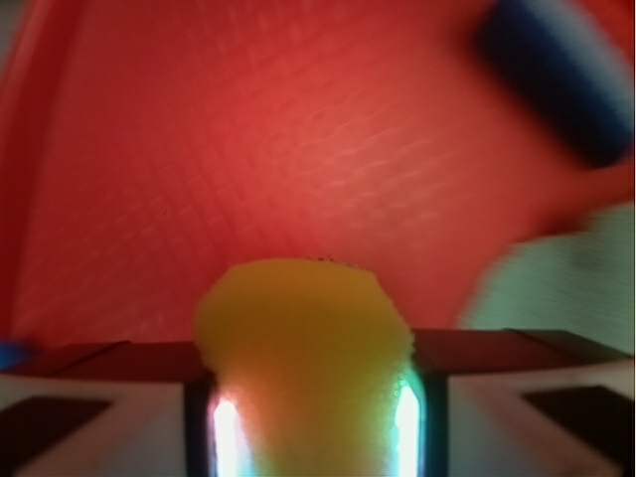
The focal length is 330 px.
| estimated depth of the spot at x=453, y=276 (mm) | 135 |
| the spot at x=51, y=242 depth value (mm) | 135 |
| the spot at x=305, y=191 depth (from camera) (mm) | 132 |
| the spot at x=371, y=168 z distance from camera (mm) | 130 |
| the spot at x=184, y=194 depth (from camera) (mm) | 132 |
